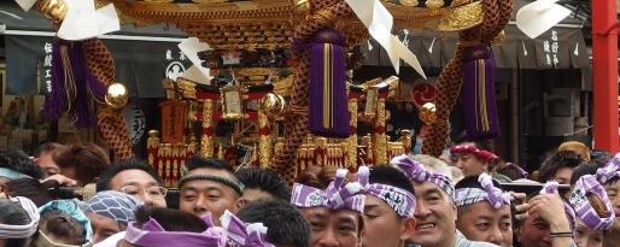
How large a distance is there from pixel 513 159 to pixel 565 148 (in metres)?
6.70

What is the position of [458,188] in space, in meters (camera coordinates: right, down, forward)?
(0.60, 0.26, 5.55)

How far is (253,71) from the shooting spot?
302 inches

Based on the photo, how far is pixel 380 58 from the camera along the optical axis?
12929 mm

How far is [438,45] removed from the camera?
43.9 feet

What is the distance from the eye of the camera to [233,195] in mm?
5219

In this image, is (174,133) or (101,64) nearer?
(101,64)

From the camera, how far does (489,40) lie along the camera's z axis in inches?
319

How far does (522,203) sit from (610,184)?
43cm

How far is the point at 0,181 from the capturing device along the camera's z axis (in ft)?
19.4

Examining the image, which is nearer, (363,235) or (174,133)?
(363,235)

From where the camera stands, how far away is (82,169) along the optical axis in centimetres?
726

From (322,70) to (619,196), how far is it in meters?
1.66

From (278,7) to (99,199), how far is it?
8.82 ft

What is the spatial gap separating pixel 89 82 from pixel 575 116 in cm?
1007

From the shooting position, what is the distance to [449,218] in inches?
200

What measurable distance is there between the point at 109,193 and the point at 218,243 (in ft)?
5.62

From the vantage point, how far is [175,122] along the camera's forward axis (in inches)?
354

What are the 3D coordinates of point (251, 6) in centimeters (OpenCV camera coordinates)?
(-31, -62, 732)

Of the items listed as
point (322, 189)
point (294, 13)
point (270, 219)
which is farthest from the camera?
point (294, 13)

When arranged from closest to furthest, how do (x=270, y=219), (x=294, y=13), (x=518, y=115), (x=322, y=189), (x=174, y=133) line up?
1. (x=270, y=219)
2. (x=322, y=189)
3. (x=294, y=13)
4. (x=174, y=133)
5. (x=518, y=115)

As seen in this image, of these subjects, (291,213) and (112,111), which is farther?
(112,111)

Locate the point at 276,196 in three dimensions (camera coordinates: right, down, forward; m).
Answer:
(-0.12, 0.27, 5.06)
